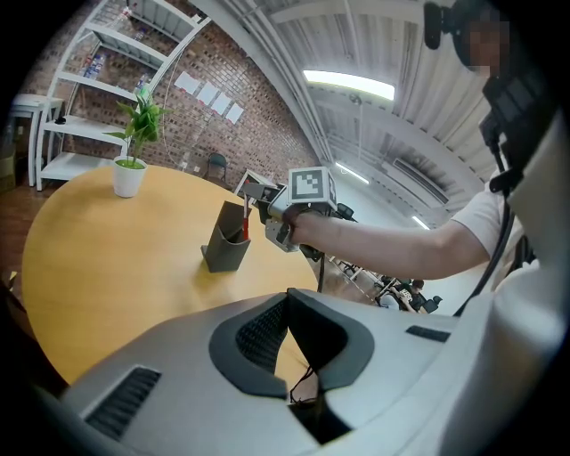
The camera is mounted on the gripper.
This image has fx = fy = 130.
(1) the spot at (x=406, y=193) or the spot at (x=301, y=183) nearer to camera
Answer in a sentence.
Solution: Comparing the spot at (x=406, y=193) and the spot at (x=301, y=183), the smaller distance from the camera belongs to the spot at (x=301, y=183).
(2) How far is the dark grey plastic pen holder located at (x=225, y=242) from where the picture was taken, in m? No need to be exact. Answer in a sentence.
Solution: The camera sees the dark grey plastic pen holder located at (x=225, y=242) at a depth of 0.3 m.
(3) The spot at (x=379, y=187) is less than 2 m from camera, true? Write 1 for yes and 0 for no.
Solution: 0
(4) What's the 3D distance the spot at (x=356, y=110) to the dark grey plastic pen holder located at (x=225, y=242), in m? No need to be exact. Answer in a sentence.
Solution: The Euclidean distance from the spot at (x=356, y=110) to the dark grey plastic pen holder located at (x=225, y=242) measures 2.6 m.
(5) For the log: distance between the spot at (x=379, y=187) and the spot at (x=162, y=262), in m? No need to be exact. Answer in a sentence.
Solution: A string stretched from the spot at (x=379, y=187) to the spot at (x=162, y=262) would measure 5.1 m.
(6) Let me know the depth of the spot at (x=356, y=110). Use m. No need to be exact. Answer in a sentence.
Solution: The distance between the lens and the spot at (x=356, y=110) is 1.6 m.
(7) Which is further into the scene, the spot at (x=309, y=153) or the spot at (x=279, y=164)? Answer in a sentence.
Solution: In this photo, of the spot at (x=309, y=153) and the spot at (x=279, y=164), the more distant one is the spot at (x=309, y=153).
(8) Range to the spot at (x=162, y=262), in m? No need to be exact. Answer in a sentence.
Solution: From where the picture was taken, the spot at (x=162, y=262) is about 0.2 m away.
